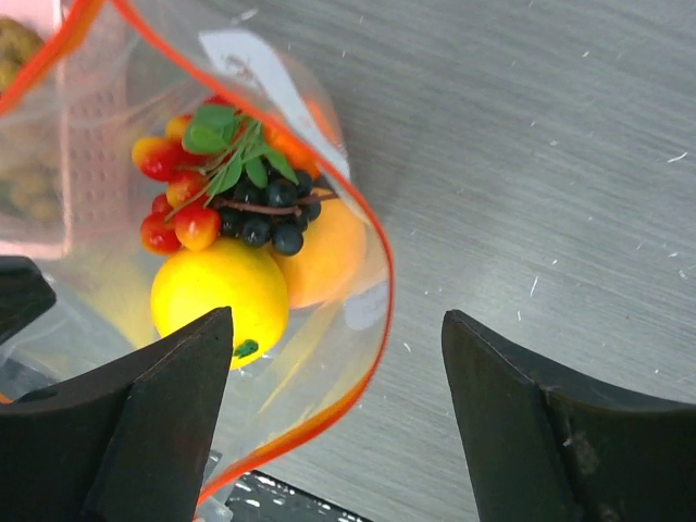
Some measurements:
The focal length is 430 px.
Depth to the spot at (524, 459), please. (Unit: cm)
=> 8.3 centimetres.
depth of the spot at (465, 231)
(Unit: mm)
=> 341 millimetres.
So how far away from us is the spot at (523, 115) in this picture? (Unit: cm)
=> 31.9 centimetres.
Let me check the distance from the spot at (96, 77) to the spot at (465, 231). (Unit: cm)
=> 31.2 centimetres.
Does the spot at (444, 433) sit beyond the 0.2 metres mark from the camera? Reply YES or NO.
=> YES.
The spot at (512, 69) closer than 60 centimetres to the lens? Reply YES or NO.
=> YES.
